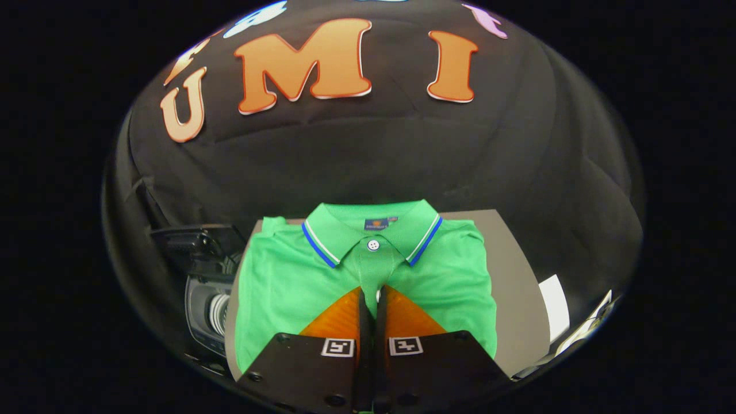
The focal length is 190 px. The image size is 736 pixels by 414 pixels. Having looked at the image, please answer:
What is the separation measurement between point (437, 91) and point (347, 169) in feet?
1.32

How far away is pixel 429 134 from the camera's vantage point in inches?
20.01

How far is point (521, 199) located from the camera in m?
0.78

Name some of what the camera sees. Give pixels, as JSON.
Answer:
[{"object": "grey table", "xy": [514, 287]}, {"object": "white sheet", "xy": [555, 307]}, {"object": "small washing machine", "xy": [207, 313]}, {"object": "green polo shirt", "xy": [287, 287]}]

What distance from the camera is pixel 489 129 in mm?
485

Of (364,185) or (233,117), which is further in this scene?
(364,185)

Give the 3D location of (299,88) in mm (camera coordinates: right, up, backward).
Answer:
(-193, 369, -352)

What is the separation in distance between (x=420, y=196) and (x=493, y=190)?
36.2 cm

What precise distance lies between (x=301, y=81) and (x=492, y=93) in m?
0.58

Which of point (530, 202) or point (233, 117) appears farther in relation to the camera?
point (530, 202)

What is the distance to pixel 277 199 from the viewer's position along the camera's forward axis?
634mm

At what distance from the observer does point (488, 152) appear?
0.56 meters

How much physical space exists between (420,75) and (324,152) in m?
0.39

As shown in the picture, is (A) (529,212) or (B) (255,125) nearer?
(B) (255,125)

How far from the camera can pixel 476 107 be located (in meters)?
0.43

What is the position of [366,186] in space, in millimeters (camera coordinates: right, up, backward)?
(-23, 96, -637)

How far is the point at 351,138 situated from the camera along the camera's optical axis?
1.645 ft

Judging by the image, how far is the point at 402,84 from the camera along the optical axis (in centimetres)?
37.9
